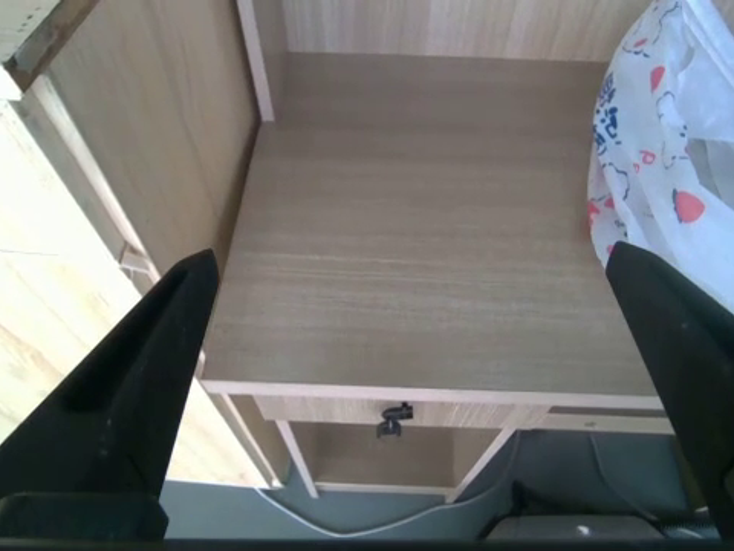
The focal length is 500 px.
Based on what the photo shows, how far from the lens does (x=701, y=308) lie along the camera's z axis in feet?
0.322

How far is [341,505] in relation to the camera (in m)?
0.984

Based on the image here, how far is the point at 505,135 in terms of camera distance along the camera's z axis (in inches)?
22.71

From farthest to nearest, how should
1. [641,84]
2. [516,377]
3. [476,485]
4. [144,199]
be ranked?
[476,485] > [641,84] > [516,377] > [144,199]

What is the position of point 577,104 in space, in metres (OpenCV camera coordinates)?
(0.248, -0.202, 0.614)

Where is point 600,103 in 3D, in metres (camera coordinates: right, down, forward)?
(0.228, -0.169, 0.508)

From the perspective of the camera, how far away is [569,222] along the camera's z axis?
1.660ft

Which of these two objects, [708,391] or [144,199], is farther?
[144,199]

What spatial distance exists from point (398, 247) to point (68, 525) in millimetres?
427

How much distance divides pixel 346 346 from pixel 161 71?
0.246m

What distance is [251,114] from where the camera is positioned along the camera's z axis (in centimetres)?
56.0

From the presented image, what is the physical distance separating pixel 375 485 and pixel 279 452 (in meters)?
0.184

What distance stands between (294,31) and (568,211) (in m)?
0.394

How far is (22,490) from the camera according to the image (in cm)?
6.7

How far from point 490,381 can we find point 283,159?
31.0cm

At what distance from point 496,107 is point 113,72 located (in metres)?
0.436

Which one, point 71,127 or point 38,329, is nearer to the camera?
point 71,127

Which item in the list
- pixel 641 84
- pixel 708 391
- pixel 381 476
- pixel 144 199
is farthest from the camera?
pixel 381 476

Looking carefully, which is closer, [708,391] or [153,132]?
[708,391]

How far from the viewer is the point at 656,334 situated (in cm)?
10.8

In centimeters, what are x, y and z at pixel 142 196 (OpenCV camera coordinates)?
(-15.2, -5.3, 34.3)

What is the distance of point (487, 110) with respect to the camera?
1.973ft

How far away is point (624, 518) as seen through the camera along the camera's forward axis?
3.227 feet
